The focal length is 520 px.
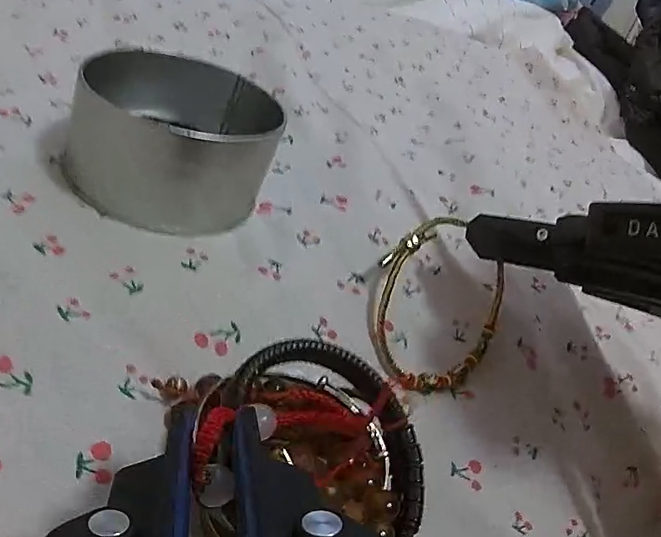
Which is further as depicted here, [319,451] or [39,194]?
[39,194]

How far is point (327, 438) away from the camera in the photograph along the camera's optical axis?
6.30 inches

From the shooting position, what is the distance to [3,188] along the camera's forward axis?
0.185 meters

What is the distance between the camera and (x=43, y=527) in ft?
0.360

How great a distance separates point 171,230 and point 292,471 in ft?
0.479

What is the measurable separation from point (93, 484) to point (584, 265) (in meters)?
0.202

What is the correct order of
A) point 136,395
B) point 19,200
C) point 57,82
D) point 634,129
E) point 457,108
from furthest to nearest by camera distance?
point 634,129 → point 457,108 → point 57,82 → point 19,200 → point 136,395

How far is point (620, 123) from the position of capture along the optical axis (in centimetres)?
83.3

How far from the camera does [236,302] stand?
20.1cm

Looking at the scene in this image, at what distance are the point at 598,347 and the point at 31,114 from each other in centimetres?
34.2

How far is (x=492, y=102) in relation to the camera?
54.7 cm

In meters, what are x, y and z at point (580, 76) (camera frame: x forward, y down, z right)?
(0.852, -0.356, 0.492)

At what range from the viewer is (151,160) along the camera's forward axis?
19.7cm

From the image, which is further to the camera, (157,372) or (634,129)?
(634,129)

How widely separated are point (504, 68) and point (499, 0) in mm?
294

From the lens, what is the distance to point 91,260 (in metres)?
0.181

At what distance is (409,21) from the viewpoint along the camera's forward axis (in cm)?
64.4

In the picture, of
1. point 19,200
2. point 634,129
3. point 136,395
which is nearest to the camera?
point 136,395

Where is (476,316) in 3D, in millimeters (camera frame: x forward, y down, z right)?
(259, 24, 76)

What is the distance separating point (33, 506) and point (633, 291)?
0.224 meters

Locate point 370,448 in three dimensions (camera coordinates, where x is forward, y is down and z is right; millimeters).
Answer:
(162, 58, 15)

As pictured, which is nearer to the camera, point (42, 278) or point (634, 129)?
point (42, 278)

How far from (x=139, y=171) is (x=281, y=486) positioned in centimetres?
15.4
